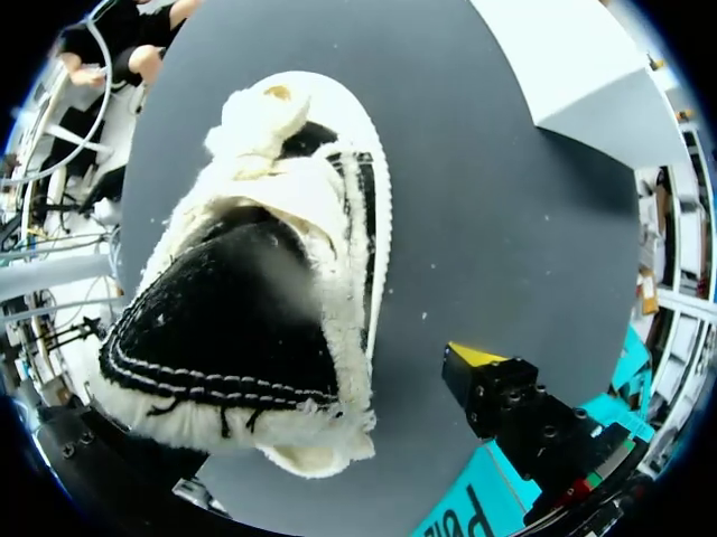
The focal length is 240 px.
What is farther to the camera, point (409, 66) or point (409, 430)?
point (409, 430)

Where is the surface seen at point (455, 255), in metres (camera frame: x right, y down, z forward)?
(0.064, -0.006, 0.150)

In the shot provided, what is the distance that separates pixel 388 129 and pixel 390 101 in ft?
0.081

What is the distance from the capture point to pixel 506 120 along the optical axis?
0.459ft

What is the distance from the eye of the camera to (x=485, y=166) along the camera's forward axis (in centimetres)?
14.4

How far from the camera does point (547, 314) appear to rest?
0.157 meters

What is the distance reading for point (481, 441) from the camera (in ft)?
0.557

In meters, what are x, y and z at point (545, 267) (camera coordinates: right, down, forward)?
(0.153, 0.002, 0.153)

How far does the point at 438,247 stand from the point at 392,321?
0.057 meters

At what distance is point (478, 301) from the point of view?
0.504 feet

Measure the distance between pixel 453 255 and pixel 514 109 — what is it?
147 mm

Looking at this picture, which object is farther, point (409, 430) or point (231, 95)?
point (409, 430)

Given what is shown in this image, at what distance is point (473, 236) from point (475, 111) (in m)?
0.100

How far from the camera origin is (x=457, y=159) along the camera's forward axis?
0.468ft

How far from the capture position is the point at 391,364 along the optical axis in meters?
0.156

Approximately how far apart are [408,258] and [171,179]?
192mm

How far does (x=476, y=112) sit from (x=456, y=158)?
1.97 inches

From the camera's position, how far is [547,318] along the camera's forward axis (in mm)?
157

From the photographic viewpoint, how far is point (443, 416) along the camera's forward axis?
163 millimetres

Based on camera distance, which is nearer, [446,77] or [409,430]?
[446,77]

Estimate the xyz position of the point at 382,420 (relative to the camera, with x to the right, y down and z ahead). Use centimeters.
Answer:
(1.8, 12.5, 16.1)
